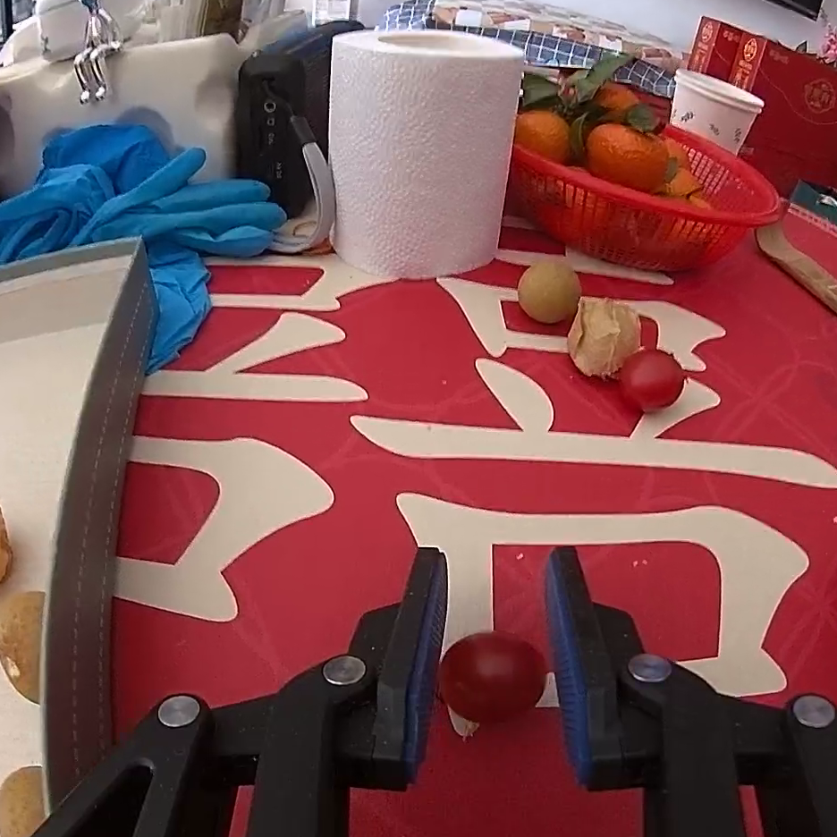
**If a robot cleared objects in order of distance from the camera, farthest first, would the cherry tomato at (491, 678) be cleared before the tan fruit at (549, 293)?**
no

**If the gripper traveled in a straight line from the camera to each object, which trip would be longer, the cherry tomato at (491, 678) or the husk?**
the husk

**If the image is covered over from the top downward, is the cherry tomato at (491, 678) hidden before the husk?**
no

